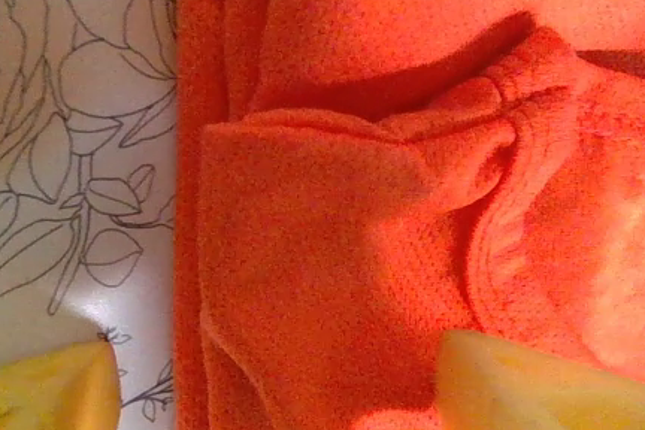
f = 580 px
fingertips to the cloth at 460,45, forward component along the approach axis only? A rough figure will do. roughly 1 in
The cloth at 460,45, left or right of the fingertips, and how much? A rough figure will do. 1 in right
Before grasping, in my camera's picture, do I need to go up or down to point straight at the cloth at 460,45? up
